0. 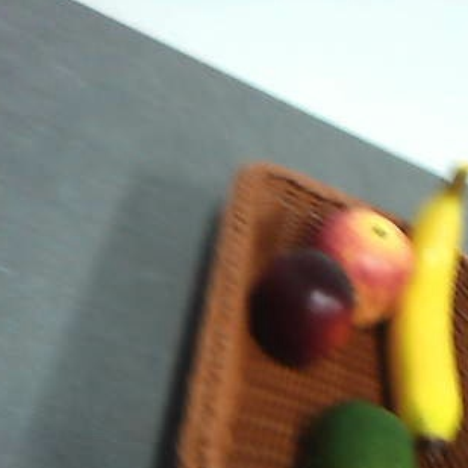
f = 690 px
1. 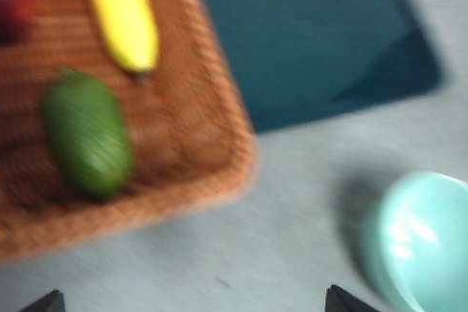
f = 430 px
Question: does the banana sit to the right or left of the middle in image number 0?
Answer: right

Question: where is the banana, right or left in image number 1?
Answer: left

